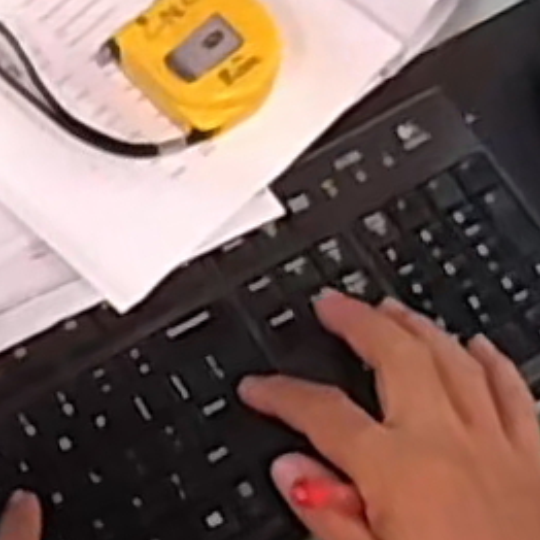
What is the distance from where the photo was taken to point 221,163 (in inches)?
23.95

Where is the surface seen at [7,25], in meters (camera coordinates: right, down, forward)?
(-0.131, -0.122, 0.626)

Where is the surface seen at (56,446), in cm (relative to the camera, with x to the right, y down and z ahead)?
(-9.3, 7.7, 54.6)

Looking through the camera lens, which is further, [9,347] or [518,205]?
[518,205]

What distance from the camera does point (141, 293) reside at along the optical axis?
57.4cm

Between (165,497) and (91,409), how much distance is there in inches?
2.02

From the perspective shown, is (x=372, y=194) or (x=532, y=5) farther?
(x=532, y=5)

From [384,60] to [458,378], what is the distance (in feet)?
0.599

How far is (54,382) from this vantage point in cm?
55.8

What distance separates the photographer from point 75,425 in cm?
55.2

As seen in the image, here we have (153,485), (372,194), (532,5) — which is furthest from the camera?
(532,5)

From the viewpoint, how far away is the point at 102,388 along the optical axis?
56.0 centimetres

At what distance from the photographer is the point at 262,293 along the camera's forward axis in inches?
23.22

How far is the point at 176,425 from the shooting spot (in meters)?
0.557

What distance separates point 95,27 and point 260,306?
0.170 m

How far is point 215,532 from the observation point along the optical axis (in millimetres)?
542

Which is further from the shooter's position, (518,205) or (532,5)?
(532,5)

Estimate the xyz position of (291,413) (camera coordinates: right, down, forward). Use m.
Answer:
(0.009, 0.059, 0.525)

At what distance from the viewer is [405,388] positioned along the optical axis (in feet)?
1.707

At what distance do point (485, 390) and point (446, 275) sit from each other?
0.086 m

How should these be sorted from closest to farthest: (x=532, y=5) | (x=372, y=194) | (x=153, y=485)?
(x=153, y=485), (x=372, y=194), (x=532, y=5)

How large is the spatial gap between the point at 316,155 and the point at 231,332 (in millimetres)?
100

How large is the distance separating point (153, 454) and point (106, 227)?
0.358ft
